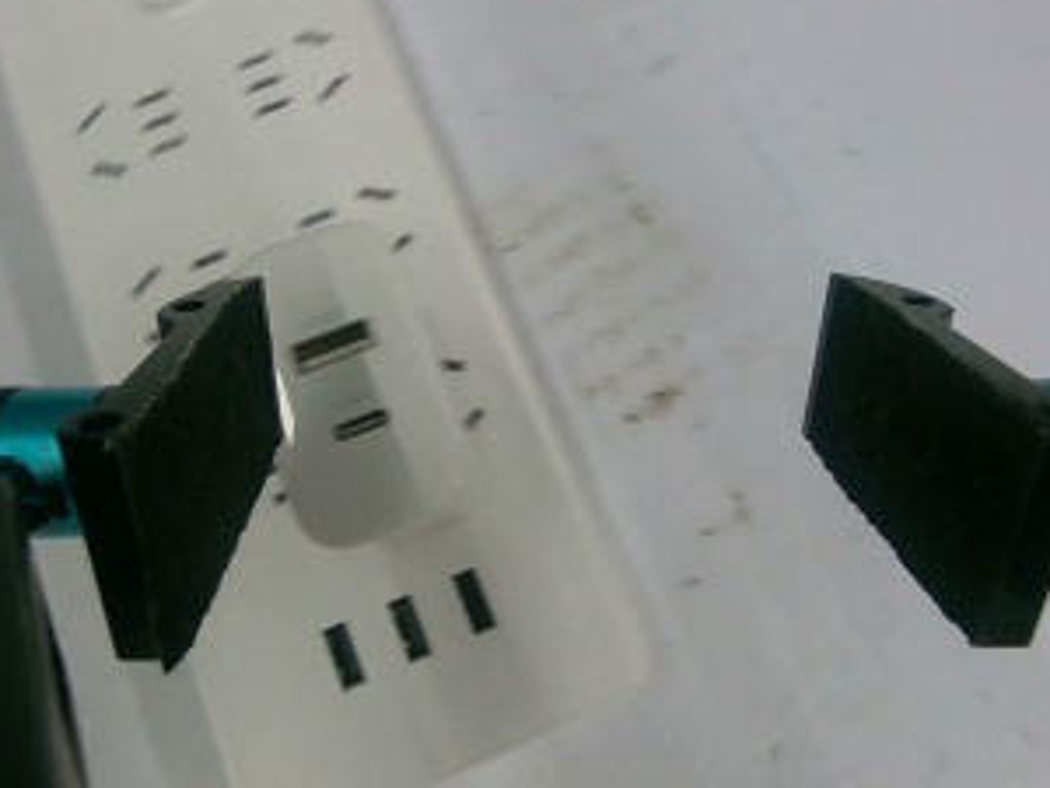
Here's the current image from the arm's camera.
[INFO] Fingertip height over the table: 79 millimetres.
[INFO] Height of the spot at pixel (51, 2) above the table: 30 millimetres.
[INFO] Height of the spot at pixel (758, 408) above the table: 0 millimetres.
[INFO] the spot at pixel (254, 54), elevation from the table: 30 millimetres.
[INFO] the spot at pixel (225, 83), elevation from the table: 30 millimetres.
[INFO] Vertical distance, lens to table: 190 millimetres.
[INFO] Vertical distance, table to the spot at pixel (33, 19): 30 millimetres.
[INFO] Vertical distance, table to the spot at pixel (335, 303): 30 millimetres.
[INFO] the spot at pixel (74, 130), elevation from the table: 30 millimetres.
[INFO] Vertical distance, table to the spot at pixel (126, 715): 0 millimetres.
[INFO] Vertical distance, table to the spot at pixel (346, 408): 30 millimetres.
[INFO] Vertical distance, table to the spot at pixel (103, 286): 29 millimetres.
